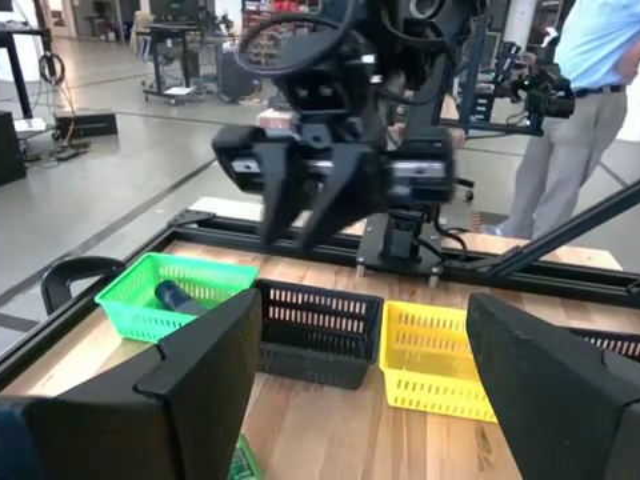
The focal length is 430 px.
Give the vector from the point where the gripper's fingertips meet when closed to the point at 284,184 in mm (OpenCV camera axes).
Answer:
(-37, -59, 199)

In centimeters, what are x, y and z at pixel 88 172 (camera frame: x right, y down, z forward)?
(-192.7, -56.1, 362.0)

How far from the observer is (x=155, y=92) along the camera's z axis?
18.570ft

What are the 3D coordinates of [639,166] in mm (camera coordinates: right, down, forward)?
(2955, -685, 3921)

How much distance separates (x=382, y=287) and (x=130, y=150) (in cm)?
413.2

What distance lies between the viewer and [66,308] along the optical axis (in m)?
0.52

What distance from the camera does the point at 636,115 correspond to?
4.41 m

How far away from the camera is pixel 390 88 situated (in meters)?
0.34

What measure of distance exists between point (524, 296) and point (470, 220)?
2352mm

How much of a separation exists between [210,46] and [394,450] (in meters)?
5.84

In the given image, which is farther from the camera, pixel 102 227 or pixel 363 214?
pixel 102 227

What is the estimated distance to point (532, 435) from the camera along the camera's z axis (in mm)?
79

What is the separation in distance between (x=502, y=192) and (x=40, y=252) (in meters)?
3.16

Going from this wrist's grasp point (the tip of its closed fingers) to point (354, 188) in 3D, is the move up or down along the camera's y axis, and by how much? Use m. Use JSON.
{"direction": "up", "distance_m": 0.055}

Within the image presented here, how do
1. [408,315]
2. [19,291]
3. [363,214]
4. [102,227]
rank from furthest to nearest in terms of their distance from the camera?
[102,227] > [19,291] > [408,315] > [363,214]

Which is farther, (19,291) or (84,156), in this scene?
(84,156)

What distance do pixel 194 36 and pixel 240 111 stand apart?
3.359 ft

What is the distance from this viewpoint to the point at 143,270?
549 mm

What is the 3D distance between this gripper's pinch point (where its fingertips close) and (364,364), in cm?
32.2

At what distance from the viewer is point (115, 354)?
47.9cm

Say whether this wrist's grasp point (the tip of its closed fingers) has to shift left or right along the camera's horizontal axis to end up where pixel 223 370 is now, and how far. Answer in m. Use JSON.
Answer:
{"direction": "left", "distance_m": 0.030}

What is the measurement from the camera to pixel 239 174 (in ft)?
1.17

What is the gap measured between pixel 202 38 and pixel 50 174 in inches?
103.18

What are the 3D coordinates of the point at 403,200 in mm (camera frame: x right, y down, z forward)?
(60, -28, 311)

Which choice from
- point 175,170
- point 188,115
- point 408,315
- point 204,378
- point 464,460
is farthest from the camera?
point 188,115

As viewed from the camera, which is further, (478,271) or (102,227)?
(102,227)

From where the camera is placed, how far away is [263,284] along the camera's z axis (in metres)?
0.53
